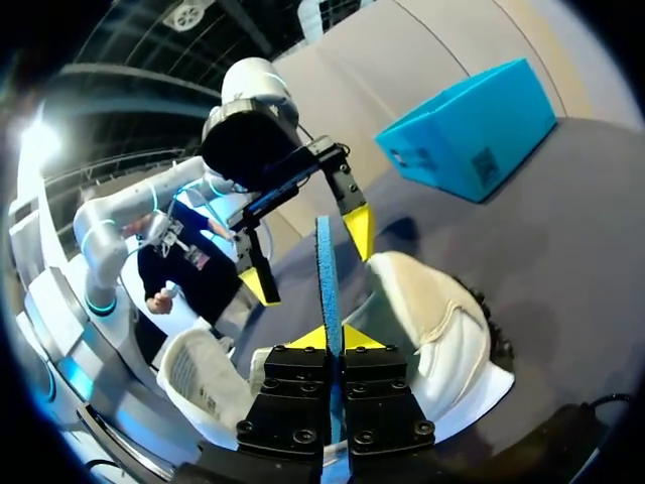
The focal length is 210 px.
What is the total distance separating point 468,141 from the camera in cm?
21.0

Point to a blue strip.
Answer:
(326,264)

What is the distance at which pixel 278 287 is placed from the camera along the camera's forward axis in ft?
2.057

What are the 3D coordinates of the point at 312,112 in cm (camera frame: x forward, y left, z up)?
(135.1, 18.0, 101.3)

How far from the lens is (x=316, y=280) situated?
46.1cm

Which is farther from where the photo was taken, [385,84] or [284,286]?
[385,84]

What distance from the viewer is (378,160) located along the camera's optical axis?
1.546 m

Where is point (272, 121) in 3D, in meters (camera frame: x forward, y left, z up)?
(0.137, 0.050, 0.097)

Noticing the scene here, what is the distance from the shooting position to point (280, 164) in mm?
176

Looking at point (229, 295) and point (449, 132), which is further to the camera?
point (229, 295)

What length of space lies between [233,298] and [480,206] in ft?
3.452

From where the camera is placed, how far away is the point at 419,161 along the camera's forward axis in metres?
0.353

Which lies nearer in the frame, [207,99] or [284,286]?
[284,286]

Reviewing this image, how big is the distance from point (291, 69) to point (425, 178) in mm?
1586

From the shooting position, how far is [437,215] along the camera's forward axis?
0.307 m

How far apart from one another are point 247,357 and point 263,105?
0.473 metres

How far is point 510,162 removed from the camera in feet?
0.714

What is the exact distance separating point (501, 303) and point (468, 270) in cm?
5.9
